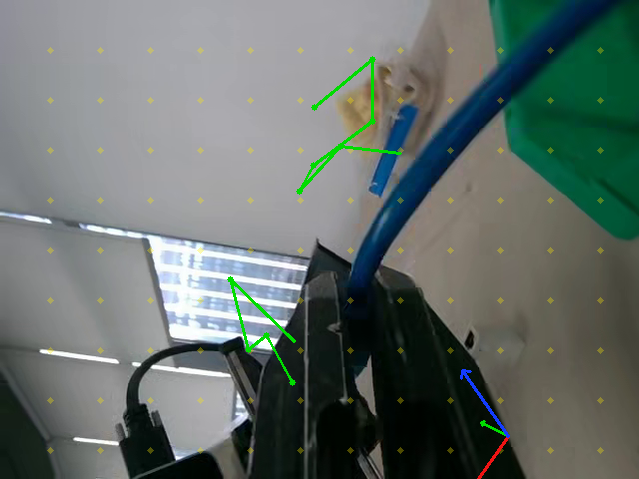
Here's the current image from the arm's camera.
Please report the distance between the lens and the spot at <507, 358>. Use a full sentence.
The spot at <507, 358> has a depth from the camera of 27.1 centimeters.
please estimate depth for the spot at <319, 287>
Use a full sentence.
The z-distance from the camera to the spot at <319, 287> is 8.0 centimeters.
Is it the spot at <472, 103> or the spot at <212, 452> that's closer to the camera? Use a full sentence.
Looking at the spot at <472, 103> and the spot at <212, 452>, what sits nearer the lens is the spot at <472, 103>.
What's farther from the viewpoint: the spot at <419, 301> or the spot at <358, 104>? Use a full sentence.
Ranking the spot at <419, 301> and the spot at <358, 104> by depth, the farther comes out as the spot at <358, 104>.
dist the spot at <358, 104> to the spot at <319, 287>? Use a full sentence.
In the real scene, the spot at <358, 104> and the spot at <319, 287> are separated by 52.1 centimeters, point to point.
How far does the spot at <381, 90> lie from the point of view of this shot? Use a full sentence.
The estimated depth of the spot at <381, 90> from the camera is 50.2 centimeters.
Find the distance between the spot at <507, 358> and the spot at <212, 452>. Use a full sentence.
The distance of the spot at <507, 358> from the spot at <212, 452> is about 20.1 centimeters.
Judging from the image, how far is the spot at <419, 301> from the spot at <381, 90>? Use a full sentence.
The direct distance between the spot at <419, 301> and the spot at <381, 90> works out to 48.0 centimeters.
